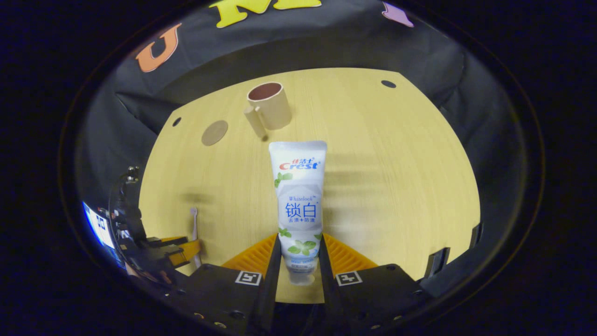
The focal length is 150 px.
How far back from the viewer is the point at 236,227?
0.240 meters

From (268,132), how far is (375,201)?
0.901 ft

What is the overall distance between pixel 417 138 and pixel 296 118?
0.981ft

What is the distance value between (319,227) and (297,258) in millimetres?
41

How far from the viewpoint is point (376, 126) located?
0.965 feet

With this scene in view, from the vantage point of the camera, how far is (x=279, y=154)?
0.373 feet

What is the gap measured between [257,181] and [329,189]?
13.4 cm

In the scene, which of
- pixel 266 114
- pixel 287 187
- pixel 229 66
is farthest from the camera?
pixel 229 66

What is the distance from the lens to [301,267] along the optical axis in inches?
4.56

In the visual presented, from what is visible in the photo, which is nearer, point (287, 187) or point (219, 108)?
point (287, 187)

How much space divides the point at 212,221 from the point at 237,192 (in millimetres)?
90

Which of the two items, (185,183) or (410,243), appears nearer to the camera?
(410,243)

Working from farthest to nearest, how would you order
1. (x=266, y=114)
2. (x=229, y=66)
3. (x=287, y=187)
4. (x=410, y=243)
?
1. (x=229, y=66)
2. (x=266, y=114)
3. (x=410, y=243)
4. (x=287, y=187)

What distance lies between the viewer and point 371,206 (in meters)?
0.225

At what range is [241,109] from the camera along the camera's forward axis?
1.279 feet

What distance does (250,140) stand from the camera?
12.79 inches

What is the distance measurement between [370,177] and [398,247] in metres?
0.156

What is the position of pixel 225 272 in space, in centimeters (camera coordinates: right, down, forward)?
(-4.4, 6.9, 6.3)

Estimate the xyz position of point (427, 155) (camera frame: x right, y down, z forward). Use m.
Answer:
(0.288, -0.042, 0.244)

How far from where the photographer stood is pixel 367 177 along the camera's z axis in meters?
0.248

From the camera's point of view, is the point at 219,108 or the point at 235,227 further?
the point at 219,108

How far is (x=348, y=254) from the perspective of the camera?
0.321ft

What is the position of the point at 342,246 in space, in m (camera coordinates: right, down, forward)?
(0.037, 0.073, 0.111)
